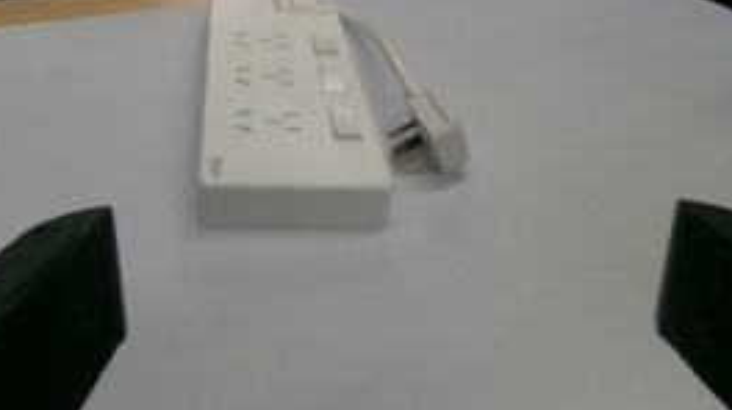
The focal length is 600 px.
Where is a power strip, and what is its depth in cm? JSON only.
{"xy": [295, 173], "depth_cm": 26.6}
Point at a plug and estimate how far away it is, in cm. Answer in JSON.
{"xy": [439, 134], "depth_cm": 29.5}
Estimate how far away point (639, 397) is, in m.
0.222
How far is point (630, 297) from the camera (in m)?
0.263
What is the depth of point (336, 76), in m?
0.337
